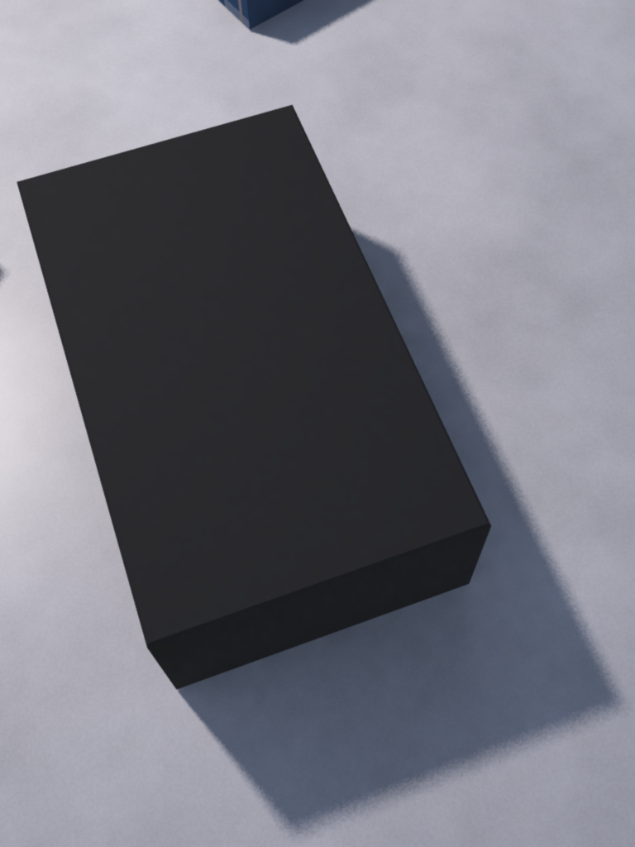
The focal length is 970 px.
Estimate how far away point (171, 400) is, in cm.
26.5
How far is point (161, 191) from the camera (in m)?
0.298
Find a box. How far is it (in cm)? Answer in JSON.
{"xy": [246, 397], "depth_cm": 26.5}
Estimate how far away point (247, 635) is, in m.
0.255
